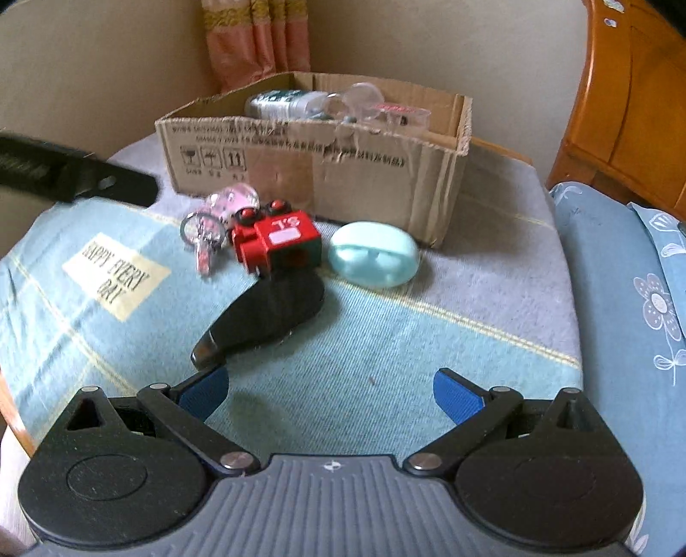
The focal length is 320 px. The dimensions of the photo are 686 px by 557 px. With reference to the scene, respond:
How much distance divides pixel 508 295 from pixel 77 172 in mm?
253

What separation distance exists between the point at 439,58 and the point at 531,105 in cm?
28.3

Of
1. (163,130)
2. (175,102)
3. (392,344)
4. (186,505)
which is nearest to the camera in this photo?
(186,505)

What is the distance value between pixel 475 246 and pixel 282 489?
0.757ft

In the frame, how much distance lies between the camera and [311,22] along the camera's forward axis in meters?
0.701

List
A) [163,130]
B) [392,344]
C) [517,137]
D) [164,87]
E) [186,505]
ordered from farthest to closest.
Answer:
[517,137] > [164,87] > [163,130] > [392,344] > [186,505]

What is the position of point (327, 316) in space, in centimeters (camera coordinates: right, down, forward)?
(-0.2, 1.3, 18.5)

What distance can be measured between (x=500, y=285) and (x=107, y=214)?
0.362 meters

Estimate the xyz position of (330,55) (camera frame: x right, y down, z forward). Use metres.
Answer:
(-0.003, -0.720, 0.772)

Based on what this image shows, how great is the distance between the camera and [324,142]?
0.189m

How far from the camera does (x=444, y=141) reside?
34.5 centimetres

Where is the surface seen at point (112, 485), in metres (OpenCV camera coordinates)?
(-0.040, 0.035, 0.040)

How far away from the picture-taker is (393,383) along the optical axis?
0.520ft

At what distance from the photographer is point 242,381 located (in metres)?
0.157

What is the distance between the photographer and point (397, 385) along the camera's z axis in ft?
0.517

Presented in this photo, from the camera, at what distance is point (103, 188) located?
0.103m

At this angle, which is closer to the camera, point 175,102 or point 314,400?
point 314,400

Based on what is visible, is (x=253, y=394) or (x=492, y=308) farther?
(x=492, y=308)

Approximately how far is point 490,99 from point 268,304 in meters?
0.883

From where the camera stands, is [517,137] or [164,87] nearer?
[164,87]

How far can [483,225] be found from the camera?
25.1 centimetres

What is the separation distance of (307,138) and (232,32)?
607 mm

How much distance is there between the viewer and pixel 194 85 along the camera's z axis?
61.8 cm
